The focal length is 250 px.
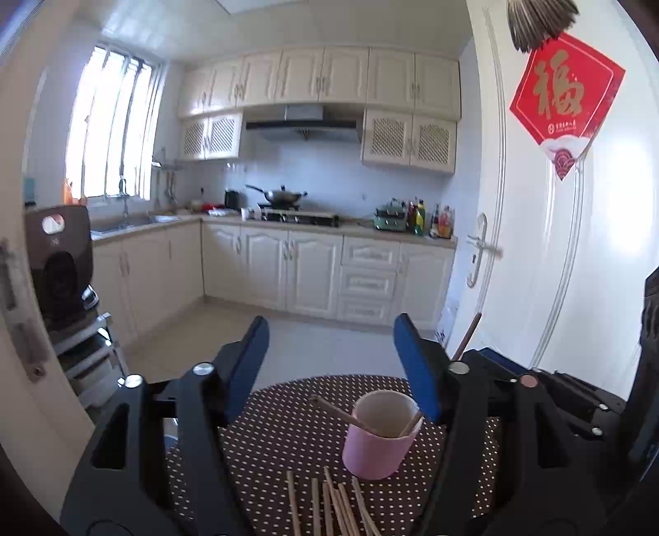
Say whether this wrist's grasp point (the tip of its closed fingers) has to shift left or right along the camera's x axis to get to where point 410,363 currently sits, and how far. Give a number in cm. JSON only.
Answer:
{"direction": "right", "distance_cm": 3.3}

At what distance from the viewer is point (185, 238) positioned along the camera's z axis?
1749 millimetres

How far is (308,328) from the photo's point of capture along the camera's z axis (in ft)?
6.076

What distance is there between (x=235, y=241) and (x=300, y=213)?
1.808 ft

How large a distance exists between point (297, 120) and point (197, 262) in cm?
139.4

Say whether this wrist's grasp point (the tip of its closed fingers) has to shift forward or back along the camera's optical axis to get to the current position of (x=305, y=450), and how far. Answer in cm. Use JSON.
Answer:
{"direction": "forward", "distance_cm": 14.0}

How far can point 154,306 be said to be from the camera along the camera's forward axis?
4.670ft

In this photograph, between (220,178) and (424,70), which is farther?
(220,178)

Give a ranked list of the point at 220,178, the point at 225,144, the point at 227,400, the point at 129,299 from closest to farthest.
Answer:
the point at 227,400, the point at 129,299, the point at 225,144, the point at 220,178

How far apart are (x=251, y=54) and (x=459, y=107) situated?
1.810m

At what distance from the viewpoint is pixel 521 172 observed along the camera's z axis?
1.676 ft

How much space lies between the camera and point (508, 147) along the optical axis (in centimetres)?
55.7

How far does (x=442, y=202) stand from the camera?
2025 millimetres

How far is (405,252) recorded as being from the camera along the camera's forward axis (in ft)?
5.593

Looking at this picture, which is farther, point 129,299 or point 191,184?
point 191,184

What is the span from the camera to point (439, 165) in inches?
69.88

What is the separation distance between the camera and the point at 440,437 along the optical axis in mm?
290

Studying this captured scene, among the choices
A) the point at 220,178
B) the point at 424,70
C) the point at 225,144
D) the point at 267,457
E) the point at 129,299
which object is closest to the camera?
the point at 267,457

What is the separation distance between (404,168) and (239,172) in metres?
1.539

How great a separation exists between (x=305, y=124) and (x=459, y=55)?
139.0 cm

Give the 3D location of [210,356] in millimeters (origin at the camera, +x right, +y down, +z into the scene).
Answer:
(-742, 622, 1360)

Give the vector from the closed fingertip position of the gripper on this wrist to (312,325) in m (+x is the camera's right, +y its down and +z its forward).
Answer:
(-0.140, 0.501, 1.769)

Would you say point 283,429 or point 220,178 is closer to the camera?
point 283,429

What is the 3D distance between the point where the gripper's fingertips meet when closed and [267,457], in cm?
27.4

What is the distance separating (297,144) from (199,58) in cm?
136.3

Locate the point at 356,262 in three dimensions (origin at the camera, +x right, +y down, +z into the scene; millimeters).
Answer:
(176, 52, 1777)

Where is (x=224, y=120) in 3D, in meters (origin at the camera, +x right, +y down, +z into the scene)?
(-0.968, -1.213, 1.939)
